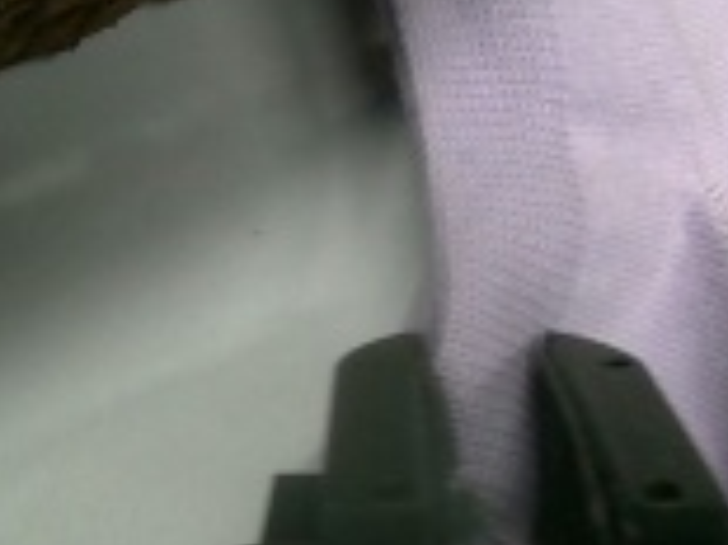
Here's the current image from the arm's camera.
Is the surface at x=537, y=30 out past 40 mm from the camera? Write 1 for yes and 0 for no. 1
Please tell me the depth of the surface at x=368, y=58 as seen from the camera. 130 mm
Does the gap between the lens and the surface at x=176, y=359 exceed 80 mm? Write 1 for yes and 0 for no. 1
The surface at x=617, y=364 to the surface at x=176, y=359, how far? 48 mm
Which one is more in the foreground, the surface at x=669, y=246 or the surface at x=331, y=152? The surface at x=669, y=246
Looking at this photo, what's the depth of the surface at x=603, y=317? 100 mm
